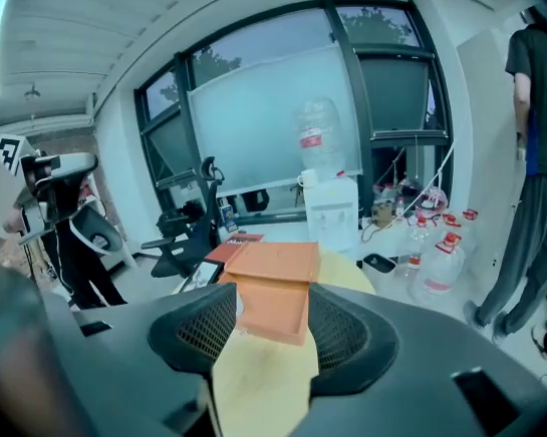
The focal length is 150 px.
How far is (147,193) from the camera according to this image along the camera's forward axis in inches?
68.84

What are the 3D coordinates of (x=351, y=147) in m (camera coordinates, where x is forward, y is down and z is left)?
(1.199, -0.634, -0.709)

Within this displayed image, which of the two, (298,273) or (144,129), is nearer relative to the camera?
(298,273)

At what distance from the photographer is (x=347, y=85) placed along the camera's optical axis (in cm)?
96.8

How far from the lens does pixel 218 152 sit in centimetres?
150.7

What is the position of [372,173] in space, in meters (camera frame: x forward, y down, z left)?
(1.164, -0.386, -0.877)

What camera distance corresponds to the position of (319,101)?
0.656m

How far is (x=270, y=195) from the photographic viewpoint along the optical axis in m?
1.673

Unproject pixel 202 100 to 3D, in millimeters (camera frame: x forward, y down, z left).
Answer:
(1285, -1263, 774)

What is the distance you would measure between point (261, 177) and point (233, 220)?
549 millimetres

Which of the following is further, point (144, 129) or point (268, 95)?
point (144, 129)

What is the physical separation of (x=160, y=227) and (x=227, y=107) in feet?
5.446

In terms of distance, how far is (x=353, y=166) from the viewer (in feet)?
4.150

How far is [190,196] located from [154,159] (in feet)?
2.555

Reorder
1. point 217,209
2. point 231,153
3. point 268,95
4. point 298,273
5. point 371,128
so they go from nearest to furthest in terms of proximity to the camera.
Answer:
point 298,273 < point 371,128 < point 268,95 < point 231,153 < point 217,209

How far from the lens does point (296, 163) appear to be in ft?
4.537

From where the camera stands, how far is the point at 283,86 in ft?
3.590

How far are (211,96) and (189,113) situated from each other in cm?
31.1

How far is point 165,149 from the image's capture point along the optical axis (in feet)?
5.429

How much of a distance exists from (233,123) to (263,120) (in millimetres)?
318

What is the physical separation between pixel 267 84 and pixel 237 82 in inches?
12.33

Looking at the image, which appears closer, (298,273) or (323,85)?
(298,273)

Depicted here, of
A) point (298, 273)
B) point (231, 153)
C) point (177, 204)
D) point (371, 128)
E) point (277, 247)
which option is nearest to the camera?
point (298, 273)
